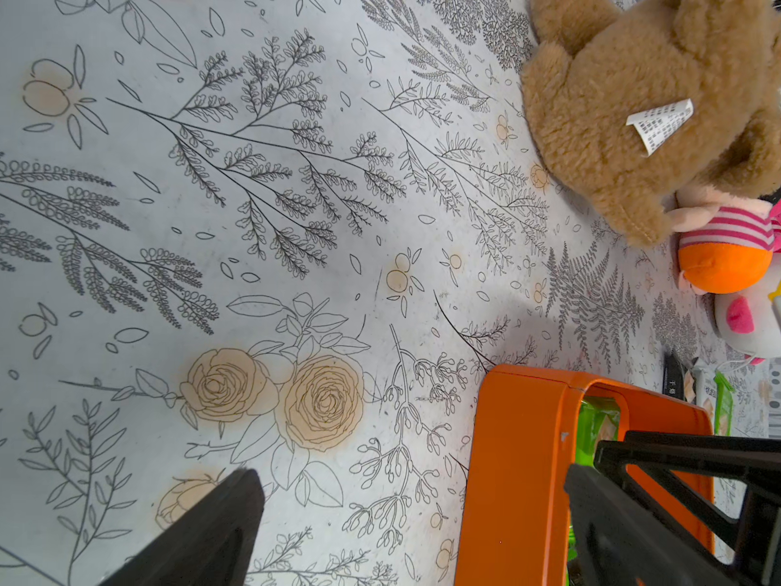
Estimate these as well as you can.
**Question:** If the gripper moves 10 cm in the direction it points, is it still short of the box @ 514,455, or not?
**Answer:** nope

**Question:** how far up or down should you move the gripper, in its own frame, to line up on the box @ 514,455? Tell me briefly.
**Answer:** The gripper should go 5.6 cm down.

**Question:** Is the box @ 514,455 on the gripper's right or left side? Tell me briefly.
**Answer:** That's right.

